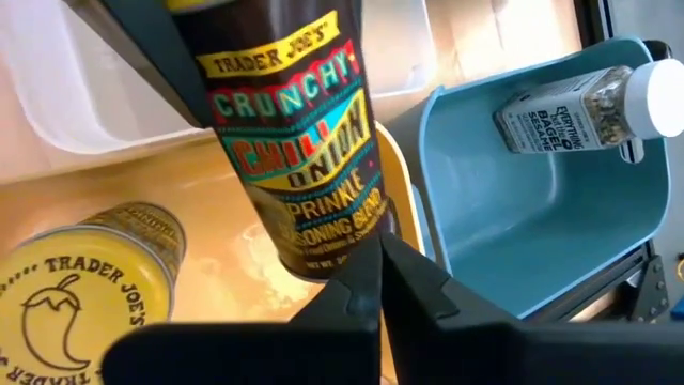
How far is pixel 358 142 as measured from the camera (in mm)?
102

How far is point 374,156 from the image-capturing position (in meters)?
0.111

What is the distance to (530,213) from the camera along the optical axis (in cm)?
30.9

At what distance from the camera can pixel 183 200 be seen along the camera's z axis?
0.680 ft

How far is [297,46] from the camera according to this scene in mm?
78

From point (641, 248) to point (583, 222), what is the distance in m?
0.130

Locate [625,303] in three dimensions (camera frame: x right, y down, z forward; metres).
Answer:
(0.288, 0.113, 0.349)

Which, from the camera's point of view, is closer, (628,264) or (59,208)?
(59,208)

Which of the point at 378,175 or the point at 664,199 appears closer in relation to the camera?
the point at 378,175

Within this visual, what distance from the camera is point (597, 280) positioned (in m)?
0.328

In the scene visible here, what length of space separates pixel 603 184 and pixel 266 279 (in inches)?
10.96

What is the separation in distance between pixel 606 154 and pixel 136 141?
0.337 m

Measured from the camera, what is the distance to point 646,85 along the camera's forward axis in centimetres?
19.4

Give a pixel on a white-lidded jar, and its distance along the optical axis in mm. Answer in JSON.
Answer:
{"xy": [583, 107], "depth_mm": 222}

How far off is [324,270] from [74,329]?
2.86 inches

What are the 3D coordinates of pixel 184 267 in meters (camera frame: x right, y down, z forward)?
(-0.094, 0.046, 0.209)

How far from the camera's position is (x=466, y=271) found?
10.24 inches

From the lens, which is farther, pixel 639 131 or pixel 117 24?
pixel 639 131
